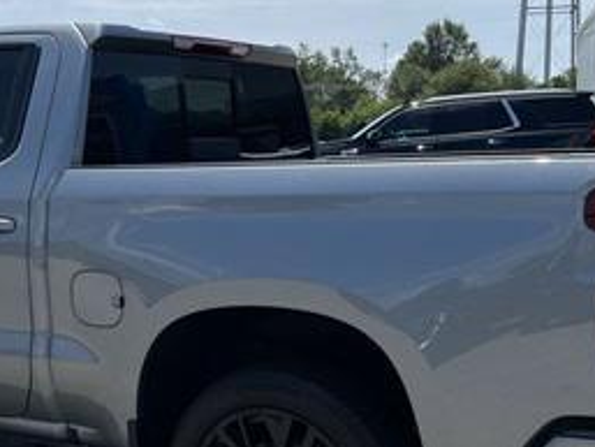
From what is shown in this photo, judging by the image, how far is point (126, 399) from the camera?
384 cm

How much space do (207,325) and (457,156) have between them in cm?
99

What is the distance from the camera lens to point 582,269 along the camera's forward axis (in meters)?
3.06

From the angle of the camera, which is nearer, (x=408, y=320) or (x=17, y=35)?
(x=408, y=320)

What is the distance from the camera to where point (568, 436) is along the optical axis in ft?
10.2

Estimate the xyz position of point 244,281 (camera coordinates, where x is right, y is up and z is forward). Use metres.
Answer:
(-0.17, -0.18, 3.53)

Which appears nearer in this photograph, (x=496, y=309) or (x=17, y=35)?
(x=496, y=309)

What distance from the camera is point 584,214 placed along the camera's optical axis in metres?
3.06

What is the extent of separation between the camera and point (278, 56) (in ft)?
17.7

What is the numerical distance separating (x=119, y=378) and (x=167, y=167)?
0.74 meters

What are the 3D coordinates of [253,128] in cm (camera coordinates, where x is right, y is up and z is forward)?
(-20, 42, 515)

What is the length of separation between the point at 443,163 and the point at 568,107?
1298 centimetres

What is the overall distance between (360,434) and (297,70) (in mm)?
2642

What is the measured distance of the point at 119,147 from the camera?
13.9 ft

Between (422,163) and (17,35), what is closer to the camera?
(422,163)

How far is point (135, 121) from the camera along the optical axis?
436 centimetres

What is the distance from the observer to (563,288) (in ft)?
10.1

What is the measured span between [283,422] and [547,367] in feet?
2.86

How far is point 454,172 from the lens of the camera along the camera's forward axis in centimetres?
327

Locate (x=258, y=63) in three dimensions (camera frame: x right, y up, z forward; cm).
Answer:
(-18, 72, 523)

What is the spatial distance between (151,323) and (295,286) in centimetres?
58
